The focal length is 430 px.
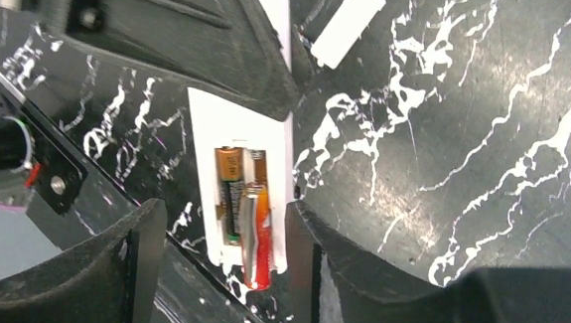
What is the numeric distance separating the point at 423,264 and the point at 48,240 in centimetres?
42.8

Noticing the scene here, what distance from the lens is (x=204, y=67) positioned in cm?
14.1

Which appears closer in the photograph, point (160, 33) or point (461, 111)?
point (160, 33)

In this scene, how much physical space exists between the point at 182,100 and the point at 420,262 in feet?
0.823

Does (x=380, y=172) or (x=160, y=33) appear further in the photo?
(x=380, y=172)

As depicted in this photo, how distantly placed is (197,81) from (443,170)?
0.242 meters

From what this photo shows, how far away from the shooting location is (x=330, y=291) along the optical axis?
77 millimetres

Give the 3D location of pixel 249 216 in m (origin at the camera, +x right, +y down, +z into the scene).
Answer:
(-0.014, 0.021, 0.169)

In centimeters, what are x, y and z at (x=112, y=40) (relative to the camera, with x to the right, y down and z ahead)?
(-5.8, -4.1, 13.9)

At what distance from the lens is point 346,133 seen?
352mm

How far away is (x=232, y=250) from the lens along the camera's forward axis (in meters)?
0.184

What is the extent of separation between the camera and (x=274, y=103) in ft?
0.473

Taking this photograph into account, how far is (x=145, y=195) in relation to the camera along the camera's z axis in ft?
1.432

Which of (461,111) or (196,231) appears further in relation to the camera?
(196,231)

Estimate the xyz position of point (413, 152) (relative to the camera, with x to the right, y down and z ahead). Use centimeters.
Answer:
(9.6, -0.7, 33.6)

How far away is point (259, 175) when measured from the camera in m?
0.167

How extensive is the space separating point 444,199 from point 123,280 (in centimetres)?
28.5

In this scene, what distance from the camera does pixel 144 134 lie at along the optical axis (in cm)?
42.5

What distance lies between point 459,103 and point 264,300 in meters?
0.239

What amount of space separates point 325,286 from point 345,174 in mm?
279

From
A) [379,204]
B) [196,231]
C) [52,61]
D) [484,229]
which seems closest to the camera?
[484,229]

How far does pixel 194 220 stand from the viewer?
0.419 m

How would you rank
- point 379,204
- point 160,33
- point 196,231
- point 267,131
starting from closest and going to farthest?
point 160,33, point 267,131, point 379,204, point 196,231
